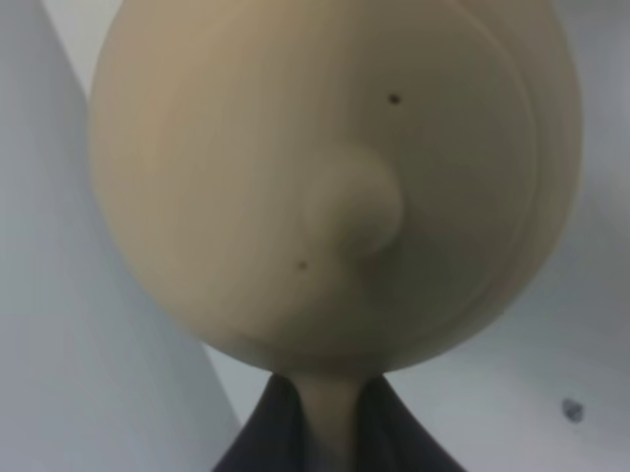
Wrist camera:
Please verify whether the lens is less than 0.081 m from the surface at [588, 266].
No.
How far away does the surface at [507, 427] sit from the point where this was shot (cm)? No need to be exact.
23 cm.
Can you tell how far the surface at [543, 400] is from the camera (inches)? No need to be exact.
9 in.
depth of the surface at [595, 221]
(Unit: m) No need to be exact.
0.18 m.
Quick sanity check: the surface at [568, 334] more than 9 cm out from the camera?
Yes.
